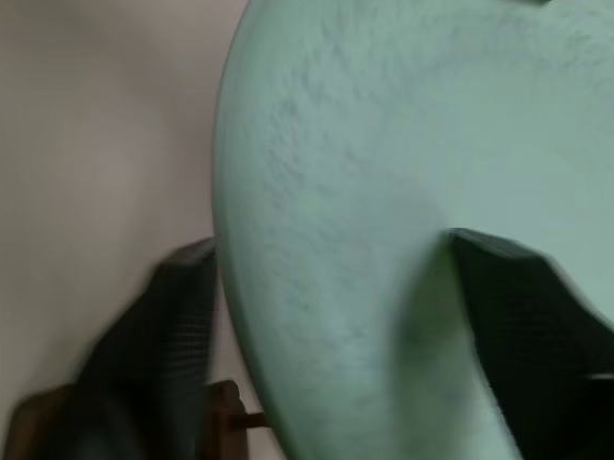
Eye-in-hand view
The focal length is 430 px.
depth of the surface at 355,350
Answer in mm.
approx. 92 mm
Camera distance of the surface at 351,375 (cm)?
approx. 9.0 cm
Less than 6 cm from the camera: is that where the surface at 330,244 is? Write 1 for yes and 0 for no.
0
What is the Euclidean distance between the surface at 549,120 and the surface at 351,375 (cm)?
approx. 9.8 cm
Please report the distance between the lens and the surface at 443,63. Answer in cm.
approx. 11.8 cm
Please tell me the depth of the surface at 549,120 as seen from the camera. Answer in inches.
approx. 5.1 in
